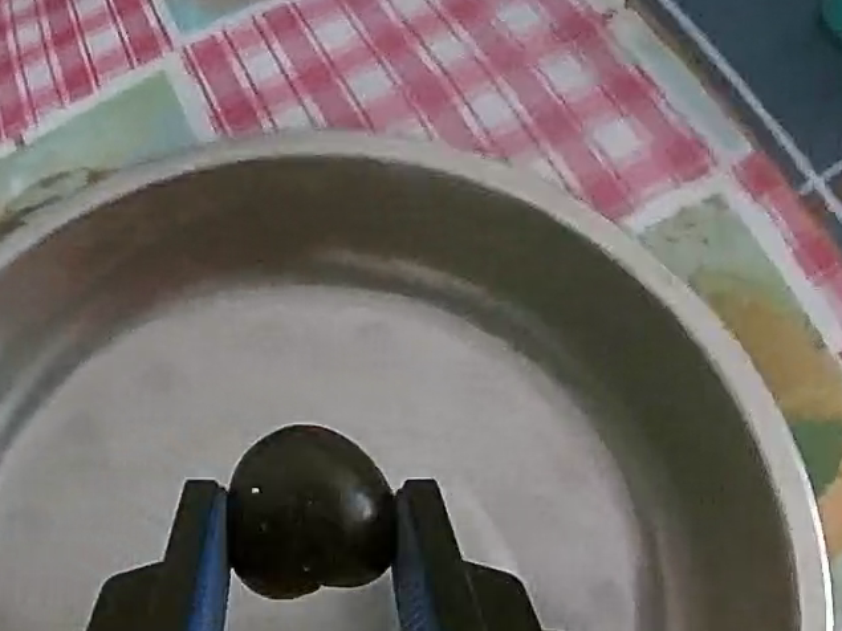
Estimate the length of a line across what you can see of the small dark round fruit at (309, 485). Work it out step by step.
Physical size ≈ 2.5 cm
Edges: (307, 424), (315, 591)
Apparent size = √((315 - 307)² + (591 - 424)²) = 167 px
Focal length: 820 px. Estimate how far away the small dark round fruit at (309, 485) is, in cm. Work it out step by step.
Depth = focal length · physical size / apparent size = 820 · 2.5 / 167 = 12.3 cm
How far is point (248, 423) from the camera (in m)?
0.205
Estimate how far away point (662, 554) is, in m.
0.162
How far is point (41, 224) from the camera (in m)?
0.204
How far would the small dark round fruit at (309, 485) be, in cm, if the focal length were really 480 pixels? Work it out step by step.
Depth = focal length · physical size / apparent size = 480 · 2.5 / 167 = 7.2 cm
